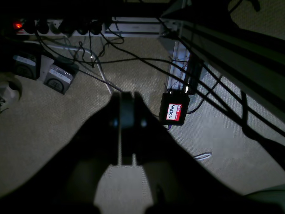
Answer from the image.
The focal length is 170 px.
depth of the power strip at (130, 28)
(in cm) Answer: About 53.6 cm.
Is it the spot at pixel (118, 194) or the spot at pixel (63, 105) that's closer to the camera? Answer: The spot at pixel (63, 105).
Need depth of the spot at pixel (72, 104) from the camera. (in cm) Answer: About 78.3 cm.
Of the two, the spot at pixel (92, 21) and the spot at pixel (233, 160), which one is farther back? Answer: The spot at pixel (233, 160).
From the spot at pixel (115, 66), how far is the power strip at (130, 28) in cm? Answer: About 21.3 cm.
